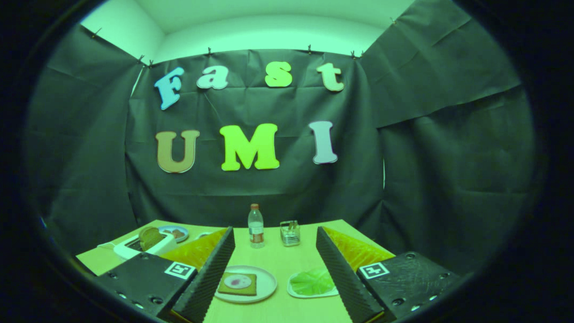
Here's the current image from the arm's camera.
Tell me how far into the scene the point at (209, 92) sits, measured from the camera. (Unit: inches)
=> 38.6
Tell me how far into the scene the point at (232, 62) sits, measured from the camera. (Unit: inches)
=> 39.7
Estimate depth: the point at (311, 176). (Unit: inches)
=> 42.1
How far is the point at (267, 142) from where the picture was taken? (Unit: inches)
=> 41.4
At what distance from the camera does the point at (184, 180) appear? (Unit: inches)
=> 36.8
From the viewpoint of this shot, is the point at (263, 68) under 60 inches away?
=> Yes
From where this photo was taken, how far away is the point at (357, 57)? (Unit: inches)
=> 42.6
